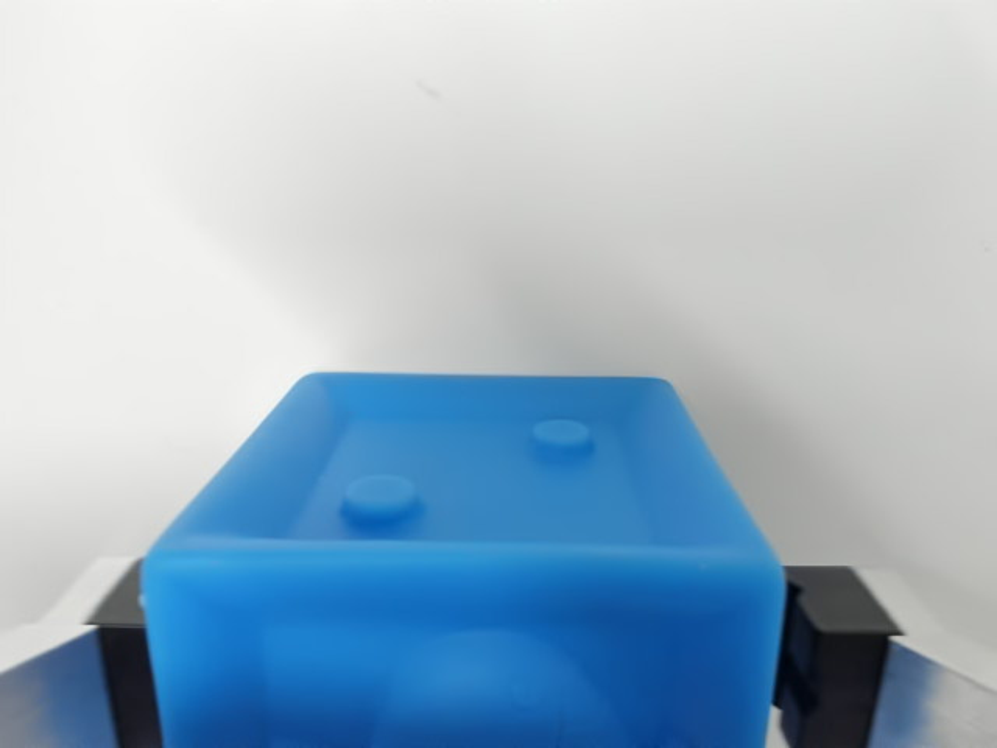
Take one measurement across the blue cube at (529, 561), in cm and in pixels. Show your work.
Physical span ≈ 5.5 cm
Edge pixels: (147, 561), (776, 561)
Span in the image = 776 − 147 = 629 px
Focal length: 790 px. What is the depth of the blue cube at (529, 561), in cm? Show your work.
Distance = focal length × physical span / span in the image = 790 × 5.5 / 629 = 6.9 cm
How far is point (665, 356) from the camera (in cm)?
11.3
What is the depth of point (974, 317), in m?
0.111
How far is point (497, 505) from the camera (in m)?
0.080
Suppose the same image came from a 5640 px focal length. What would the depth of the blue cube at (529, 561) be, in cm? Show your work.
Distance = focal length × physical span / span in the image = 5640 × 5.5 / 629 = 49.3 cm
